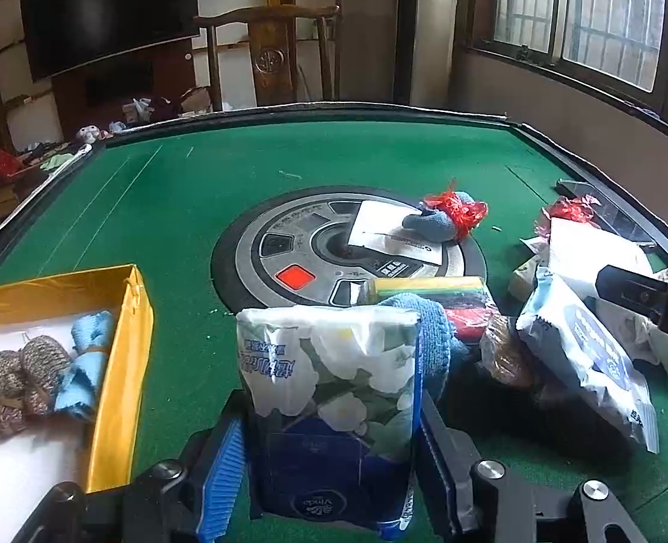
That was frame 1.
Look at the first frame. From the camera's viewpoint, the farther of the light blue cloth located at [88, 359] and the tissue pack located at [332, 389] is the light blue cloth.
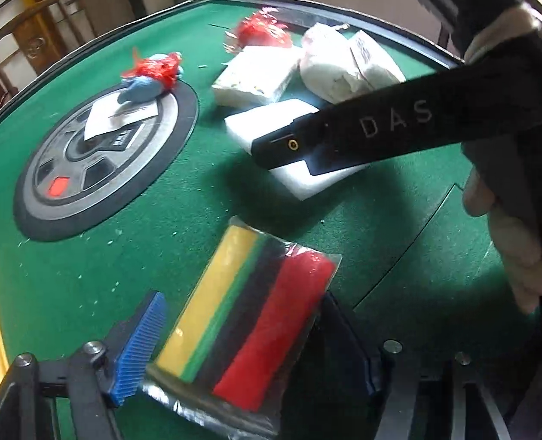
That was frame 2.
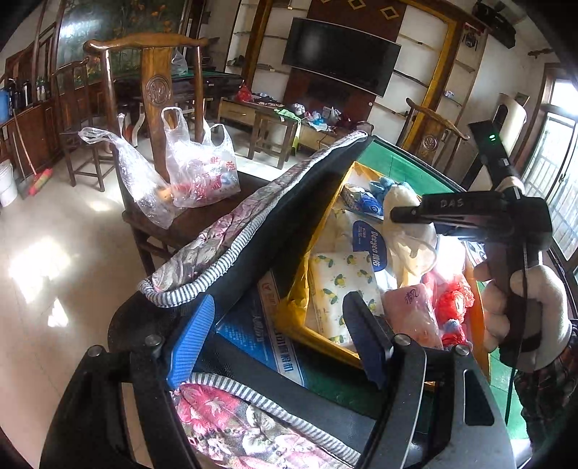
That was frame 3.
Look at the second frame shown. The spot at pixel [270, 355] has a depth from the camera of 10.8 cm.
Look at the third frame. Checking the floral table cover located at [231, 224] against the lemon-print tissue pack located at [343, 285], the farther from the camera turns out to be the floral table cover.
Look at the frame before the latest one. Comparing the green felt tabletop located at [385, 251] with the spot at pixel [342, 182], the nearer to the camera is the green felt tabletop located at [385, 251].
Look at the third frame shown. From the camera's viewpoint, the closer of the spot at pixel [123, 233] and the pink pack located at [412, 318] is the pink pack located at [412, 318].
